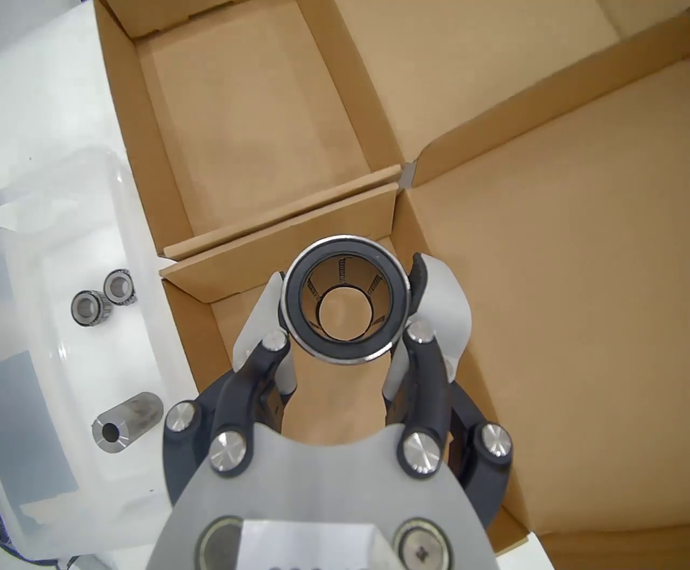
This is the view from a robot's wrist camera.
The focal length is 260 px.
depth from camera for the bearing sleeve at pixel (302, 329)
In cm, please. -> 9.5 cm
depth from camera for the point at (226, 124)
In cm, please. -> 27.3 cm
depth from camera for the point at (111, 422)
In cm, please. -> 21.3 cm
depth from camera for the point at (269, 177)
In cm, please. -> 26.9 cm
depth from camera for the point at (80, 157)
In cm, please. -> 27.8 cm
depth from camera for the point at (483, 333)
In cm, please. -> 18.5 cm
